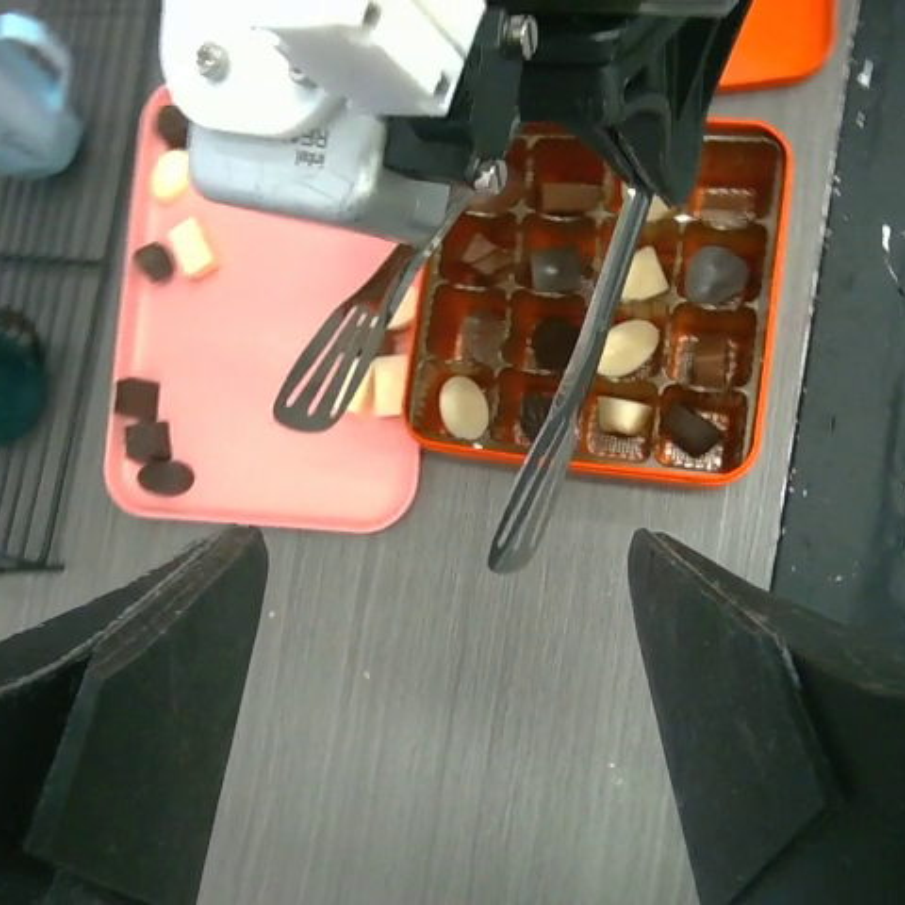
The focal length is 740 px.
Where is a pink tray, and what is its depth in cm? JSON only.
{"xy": [219, 338], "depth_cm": 49.2}
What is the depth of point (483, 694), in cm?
42.7
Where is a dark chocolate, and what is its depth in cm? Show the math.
Pixel: (683, 425)
Endpoints: (666, 413), (713, 448)
Size in pixels = √((713 − 666)² + (448 − 413)²) = 59 px
True size ≈ 3.0 cm
Distance from the camera = focal length × true size / size in pixels = 740 × 3.0 / 59 = 37.6 cm
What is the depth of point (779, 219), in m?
0.360
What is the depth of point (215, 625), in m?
0.117
